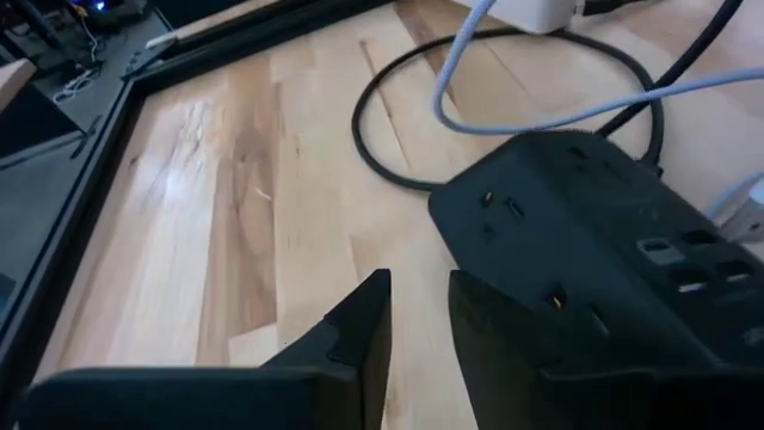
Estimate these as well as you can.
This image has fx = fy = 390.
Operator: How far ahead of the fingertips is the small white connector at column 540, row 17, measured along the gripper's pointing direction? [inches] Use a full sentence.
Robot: For the fingertips to be even with the small white connector at column 540, row 17, the arm must advance 8.9 in.
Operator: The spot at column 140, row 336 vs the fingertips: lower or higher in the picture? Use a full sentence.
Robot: In the picture, the spot at column 140, row 336 appears lower than the fingertips.
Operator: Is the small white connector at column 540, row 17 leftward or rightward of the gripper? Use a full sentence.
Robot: To line up with the small white connector at column 540, row 17, the gripper must shift right.
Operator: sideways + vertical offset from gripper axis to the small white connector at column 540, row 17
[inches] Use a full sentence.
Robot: The alignment correction needed for the small white connector at column 540, row 17 in the tool frame is 4.1 in right and 3.9 in up.
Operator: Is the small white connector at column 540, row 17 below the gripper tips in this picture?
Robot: No.
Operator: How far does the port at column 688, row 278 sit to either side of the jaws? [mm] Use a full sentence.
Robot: Measured sideways from the fingers, the position of the port at column 688, row 278 is 71 mm right.
